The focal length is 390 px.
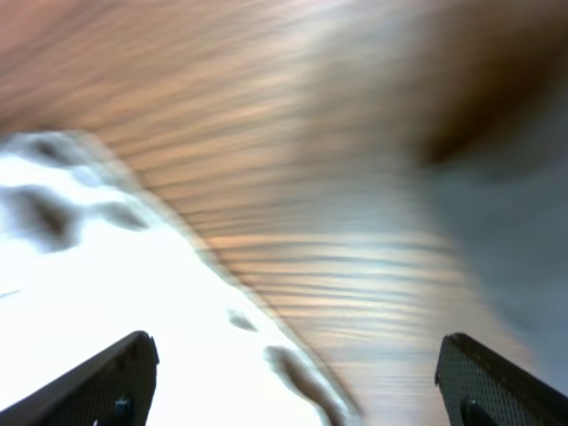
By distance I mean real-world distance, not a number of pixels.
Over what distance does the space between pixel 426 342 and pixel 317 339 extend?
0.183 ft

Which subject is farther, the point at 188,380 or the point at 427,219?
the point at 188,380

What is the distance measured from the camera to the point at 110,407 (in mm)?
76

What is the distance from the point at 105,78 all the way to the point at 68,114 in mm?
32

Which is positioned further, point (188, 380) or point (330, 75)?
point (188, 380)

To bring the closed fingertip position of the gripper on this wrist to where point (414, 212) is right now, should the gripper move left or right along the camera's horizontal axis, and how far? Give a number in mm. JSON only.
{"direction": "right", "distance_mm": 49}

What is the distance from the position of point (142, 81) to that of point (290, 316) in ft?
0.44

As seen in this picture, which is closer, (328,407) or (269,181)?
(269,181)

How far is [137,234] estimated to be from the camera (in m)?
0.21

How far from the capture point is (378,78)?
0.427ft

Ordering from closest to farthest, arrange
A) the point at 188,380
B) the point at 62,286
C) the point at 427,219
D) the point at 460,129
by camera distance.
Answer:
the point at 460,129 < the point at 427,219 < the point at 62,286 < the point at 188,380

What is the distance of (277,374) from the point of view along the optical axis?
23.4 cm

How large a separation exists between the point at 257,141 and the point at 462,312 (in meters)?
0.12

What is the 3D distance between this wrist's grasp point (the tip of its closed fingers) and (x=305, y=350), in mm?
127

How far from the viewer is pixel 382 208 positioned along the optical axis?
0.15 m

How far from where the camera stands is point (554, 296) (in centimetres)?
14.8

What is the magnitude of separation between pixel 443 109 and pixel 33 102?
0.593ft

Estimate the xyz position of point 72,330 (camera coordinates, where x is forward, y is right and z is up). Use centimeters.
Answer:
(26.0, -14.1, -7.9)

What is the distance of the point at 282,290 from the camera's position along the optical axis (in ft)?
0.64

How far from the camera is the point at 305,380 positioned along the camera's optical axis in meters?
0.23

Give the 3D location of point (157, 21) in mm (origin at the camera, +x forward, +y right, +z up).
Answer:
(144, -47, 72)

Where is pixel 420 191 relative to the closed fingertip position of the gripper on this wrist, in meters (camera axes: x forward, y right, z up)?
(0.051, 0.049, 0.043)

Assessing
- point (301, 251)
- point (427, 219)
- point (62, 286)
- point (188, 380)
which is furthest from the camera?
point (188, 380)

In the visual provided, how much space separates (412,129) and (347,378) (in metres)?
0.15

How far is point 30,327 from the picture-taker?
0.900 ft

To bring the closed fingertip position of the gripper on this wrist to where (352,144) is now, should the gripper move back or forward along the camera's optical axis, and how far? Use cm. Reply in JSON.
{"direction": "forward", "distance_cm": 5.0}

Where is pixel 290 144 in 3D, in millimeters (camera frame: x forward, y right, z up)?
(153, 3, 27)
